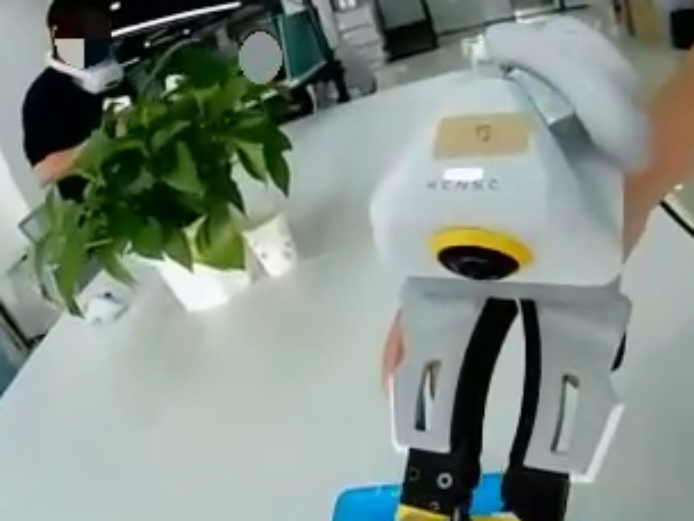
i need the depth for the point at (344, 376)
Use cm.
43.8
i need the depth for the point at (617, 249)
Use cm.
12.1
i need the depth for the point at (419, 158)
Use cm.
12.3
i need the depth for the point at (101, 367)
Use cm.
66.6
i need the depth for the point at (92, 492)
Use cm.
43.1
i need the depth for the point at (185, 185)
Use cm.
47.7
